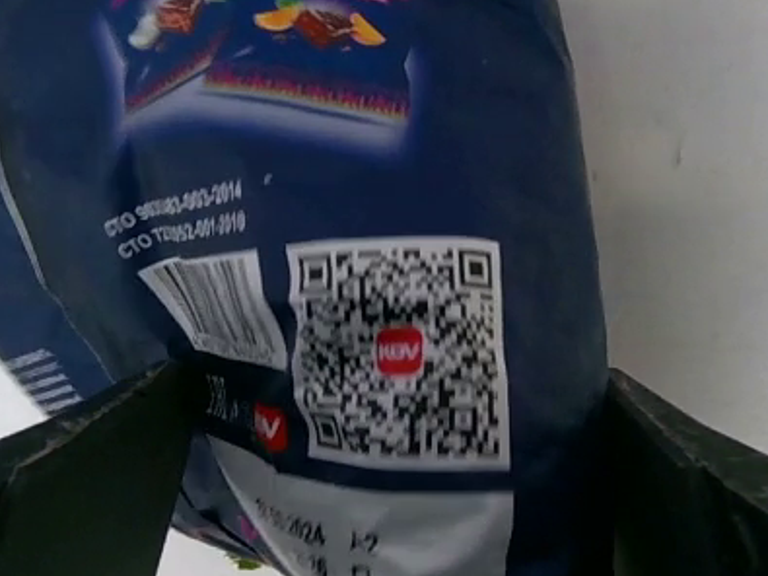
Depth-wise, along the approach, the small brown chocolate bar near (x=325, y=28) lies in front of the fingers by 0.02m.
